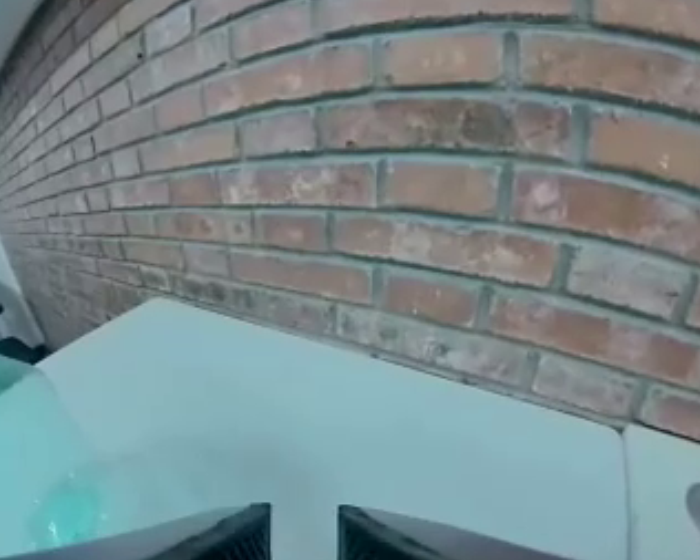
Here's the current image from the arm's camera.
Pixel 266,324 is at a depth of 19.9in.
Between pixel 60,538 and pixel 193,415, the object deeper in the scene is pixel 193,415.
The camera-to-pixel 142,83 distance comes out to 17.6in.
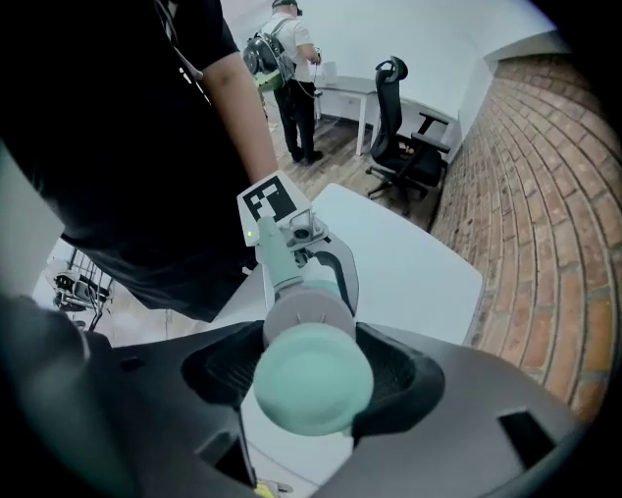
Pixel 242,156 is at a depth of 8.9in.
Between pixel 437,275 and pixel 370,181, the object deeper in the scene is pixel 370,181.
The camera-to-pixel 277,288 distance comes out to 3.6in.
